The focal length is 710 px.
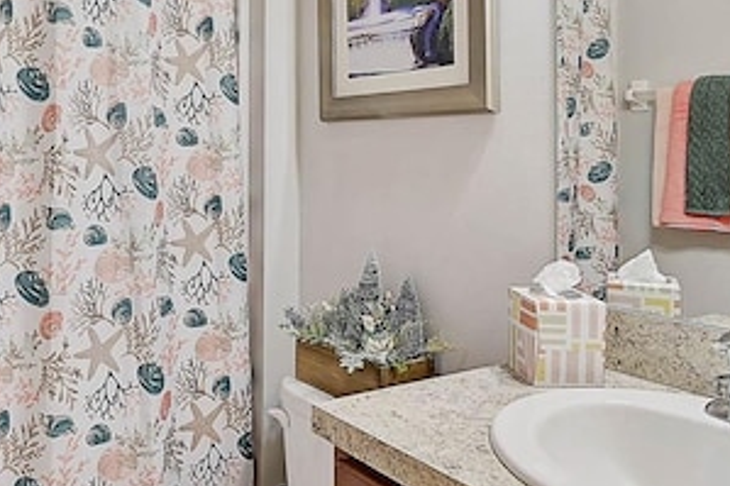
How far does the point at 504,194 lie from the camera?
56.4 inches

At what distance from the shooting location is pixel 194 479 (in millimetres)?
1893

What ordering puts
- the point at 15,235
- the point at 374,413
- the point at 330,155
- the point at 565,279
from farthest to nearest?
the point at 330,155 → the point at 15,235 → the point at 565,279 → the point at 374,413

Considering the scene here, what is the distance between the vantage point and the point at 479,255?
1.49 meters

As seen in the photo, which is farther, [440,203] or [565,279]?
[440,203]

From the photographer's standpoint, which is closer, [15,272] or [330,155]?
[15,272]

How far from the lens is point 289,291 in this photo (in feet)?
6.51

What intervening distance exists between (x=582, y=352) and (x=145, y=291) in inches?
40.9

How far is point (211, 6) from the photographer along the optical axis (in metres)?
1.81

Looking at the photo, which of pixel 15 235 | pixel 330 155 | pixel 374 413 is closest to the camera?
pixel 374 413

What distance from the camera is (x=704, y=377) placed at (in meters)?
1.18

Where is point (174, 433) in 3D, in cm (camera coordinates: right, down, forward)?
(-50, 49, 185)

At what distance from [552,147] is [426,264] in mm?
398

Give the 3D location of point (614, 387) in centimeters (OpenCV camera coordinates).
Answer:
(36, 21, 121)

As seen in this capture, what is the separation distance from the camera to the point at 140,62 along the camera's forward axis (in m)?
1.67

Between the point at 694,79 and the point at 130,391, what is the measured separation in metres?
1.38

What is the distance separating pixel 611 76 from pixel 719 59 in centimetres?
17

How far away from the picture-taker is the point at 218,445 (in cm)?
193

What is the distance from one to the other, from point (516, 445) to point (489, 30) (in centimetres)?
80

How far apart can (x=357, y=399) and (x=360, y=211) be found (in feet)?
2.40

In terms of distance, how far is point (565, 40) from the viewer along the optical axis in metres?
1.31

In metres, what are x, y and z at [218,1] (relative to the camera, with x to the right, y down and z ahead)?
(-0.40, -0.66, 1.82)

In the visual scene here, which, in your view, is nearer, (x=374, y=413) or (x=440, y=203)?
(x=374, y=413)
